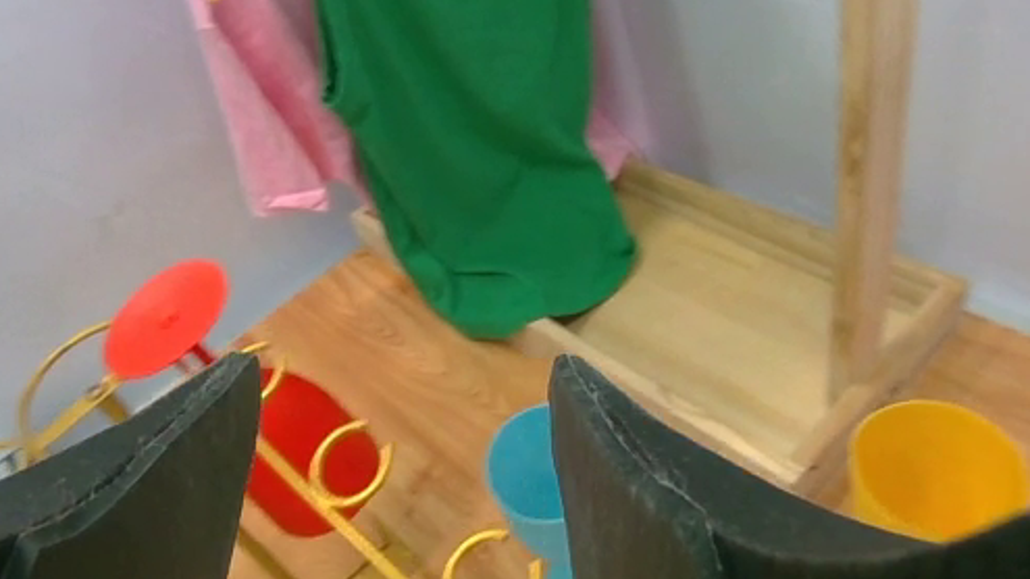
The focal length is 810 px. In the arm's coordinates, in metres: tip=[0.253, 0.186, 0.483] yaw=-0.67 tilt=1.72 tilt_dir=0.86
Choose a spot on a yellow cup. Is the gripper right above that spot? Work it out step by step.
Yellow cup: at (939, 473)
Where the gripper would land: below the image
Error right in the image ≈ 0.210 m
Error up in the image ≈ 0.173 m
Image right, in the arm's axes = (cos(yaw), sin(yaw)) = (cos(-0.67), sin(-0.67)) = (0.784, -0.621)
Image up, in the arm's axes = (-sin(yaw), cos(yaw)) = (0.621, 0.784)
Move = error right × image right + error up × image up = 0.210 × (0.784, -0.621) + 0.173 × (0.621, 0.784) = (0.272, 0.005) m
Target = tip + move = (0.253, 0.186) + (0.272, 0.005) = (0.525, 0.191) m
Length of the move = √(0.272² + 0.005²) = 0.272 m
Lined up (within 0.02 m)? 0.272 ≥ 0.02, so no
